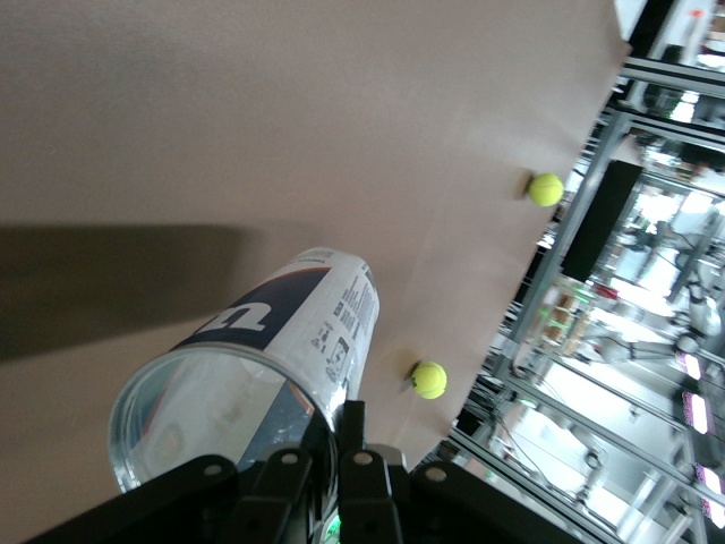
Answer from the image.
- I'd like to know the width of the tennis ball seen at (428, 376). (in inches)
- 2.5in
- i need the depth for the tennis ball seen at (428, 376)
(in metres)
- 0.807m
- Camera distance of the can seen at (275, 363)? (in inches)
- 5.6in
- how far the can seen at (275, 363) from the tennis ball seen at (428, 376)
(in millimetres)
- 697mm
